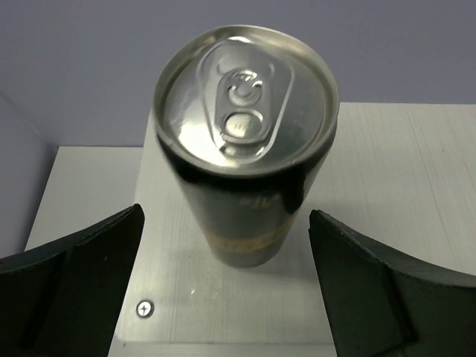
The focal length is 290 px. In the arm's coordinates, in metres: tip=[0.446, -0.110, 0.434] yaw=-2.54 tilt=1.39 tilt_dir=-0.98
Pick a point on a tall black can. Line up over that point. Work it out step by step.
Tall black can: pixel (245, 187)
Going straight down, the gripper lands at: (225, 214)
Error right in the picture ≈ 0.005 m
Error up in the picture ≈ -0.021 m (measured in the arm's xy plane; from this camera angle, the point appears above the landing spot)
Picture right, in the arm's axes = (cos(yaw), sin(yaw)) = (cos(-2.54), sin(-2.54)) = (-0.824, -0.566)
Picture up, in the arm's axes = (-sin(yaw), cos(yaw)) = (0.566, -0.824)
Move = error right · picture right + error up · picture up = 0.005 · (-0.824, -0.566) + (-0.021) · (0.566, -0.824) = (-0.016, 0.014) m
New position = tip + move = (0.446, -0.110) + (-0.016, 0.014) = (0.430, -0.096) m
Distance to move = √((-0.016)² + 0.014²) = 0.021 m
Lined up to begin with (within 0.02 m)? 0.021 ≥ 0.02, so no
